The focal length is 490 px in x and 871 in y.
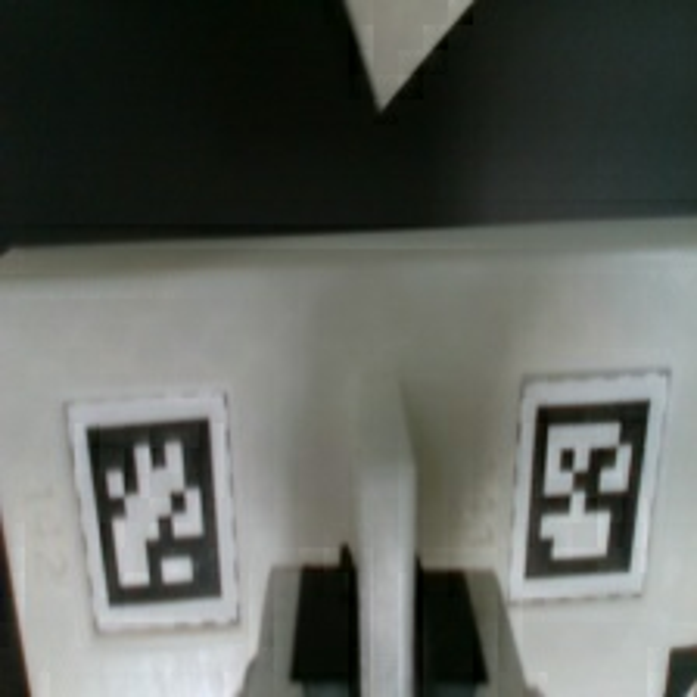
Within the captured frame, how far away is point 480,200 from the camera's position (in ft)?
0.51

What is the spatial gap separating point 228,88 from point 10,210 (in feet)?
0.23

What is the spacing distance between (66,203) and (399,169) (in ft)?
0.33

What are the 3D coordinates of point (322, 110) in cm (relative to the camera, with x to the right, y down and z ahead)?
(-1.0, -4.0, 14.9)

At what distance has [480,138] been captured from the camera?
151mm

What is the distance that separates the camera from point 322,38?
0.475 feet

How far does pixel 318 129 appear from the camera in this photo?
0.15 meters

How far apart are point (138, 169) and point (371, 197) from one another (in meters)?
0.07

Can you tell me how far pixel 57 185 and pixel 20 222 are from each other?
14 millimetres

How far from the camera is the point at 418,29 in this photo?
0.13 meters

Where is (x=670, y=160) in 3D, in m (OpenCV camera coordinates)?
(0.100, -0.032, 0.155)

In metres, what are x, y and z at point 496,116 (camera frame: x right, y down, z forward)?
(0.043, -0.039, 0.150)

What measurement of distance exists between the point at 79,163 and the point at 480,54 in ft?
0.40

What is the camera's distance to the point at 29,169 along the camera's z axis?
147 millimetres

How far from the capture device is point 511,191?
0.15 meters

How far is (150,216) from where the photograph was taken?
15.2cm

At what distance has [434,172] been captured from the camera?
153 millimetres

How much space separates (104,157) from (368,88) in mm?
80
